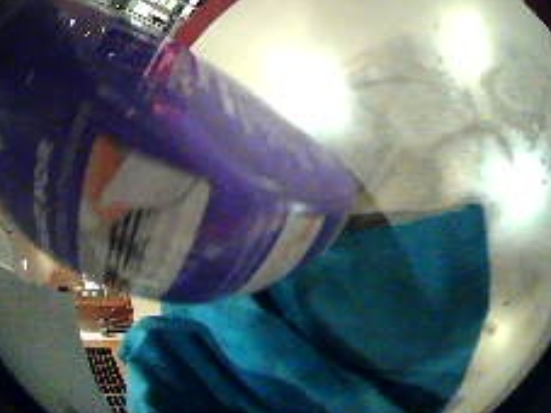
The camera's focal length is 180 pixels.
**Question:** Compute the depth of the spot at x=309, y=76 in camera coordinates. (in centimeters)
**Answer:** 11.6 cm from the camera.

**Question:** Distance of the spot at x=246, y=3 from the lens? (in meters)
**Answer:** It's roughly 0.190 m from the lens.

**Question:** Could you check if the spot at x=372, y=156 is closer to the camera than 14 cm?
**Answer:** yes

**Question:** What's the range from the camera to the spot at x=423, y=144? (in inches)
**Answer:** 2.9 in.

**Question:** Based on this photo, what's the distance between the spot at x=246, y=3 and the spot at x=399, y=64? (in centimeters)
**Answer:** 32.0 cm

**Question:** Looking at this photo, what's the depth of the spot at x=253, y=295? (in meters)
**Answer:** Somewhere near 0.112 m.

